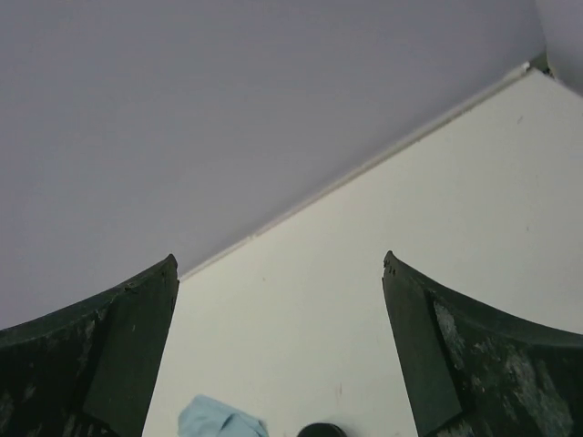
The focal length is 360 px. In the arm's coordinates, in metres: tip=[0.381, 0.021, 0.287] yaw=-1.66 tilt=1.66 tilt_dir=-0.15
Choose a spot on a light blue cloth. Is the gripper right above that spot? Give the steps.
Light blue cloth: pixel (207, 418)
Where the gripper would land: (472, 430)
Gap right in the image ≈ -0.324 m
Gap up in the image ≈ 0.068 m
Image right, in the arm's axes = (cos(yaw), sin(yaw)) = (cos(-1.66), sin(-1.66)) = (-0.089, -0.996)
Image up, in the arm's axes = (-sin(yaw), cos(yaw)) = (0.996, -0.089)
Move = gap right * image right + gap up * image up = -0.324 * (-0.089, -0.996) + 0.068 * (0.996, -0.089) = (0.097, 0.317) m
Goal = tip + move = (0.381, 0.021) + (0.097, 0.317) = (0.478, 0.338) m
Length of the move = sqrt(0.097^2 + 0.317^2) = 0.332 m
Lined up (within 0.02 m)? 0.332 >= 0.02, so no
